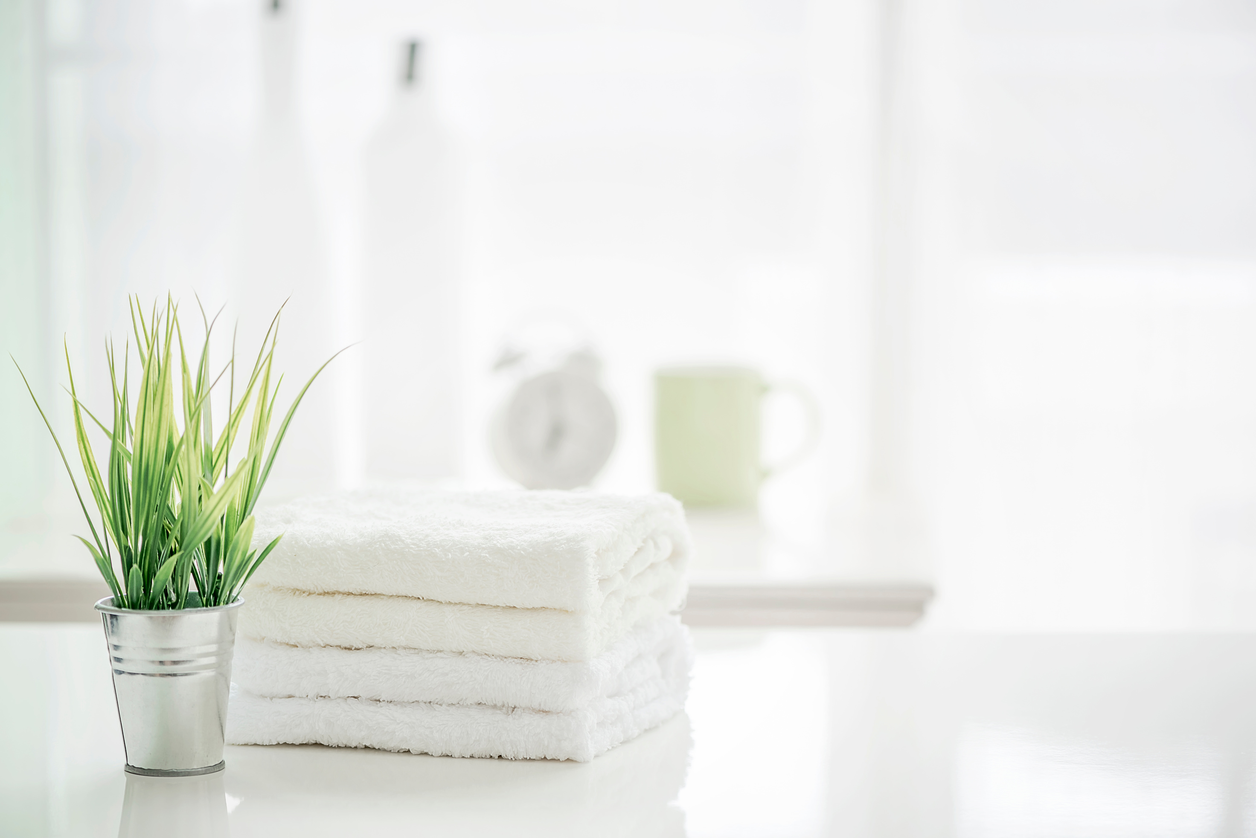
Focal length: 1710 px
What length does the bottom towel in stack at <460, 699> have? 0.278 m.
Estimate the true distance between the white folded towel at <467, 721> and the top towel in stack at <466, 570>. 0.095 m.
How long is the silver metal bucket planter? 0.096 m.
What is the longest dimension of the top towel in stack at <466, 570>? 0.266 m.
How big is the white folded towel at <467, 721> along its longest side? 0.281 m.
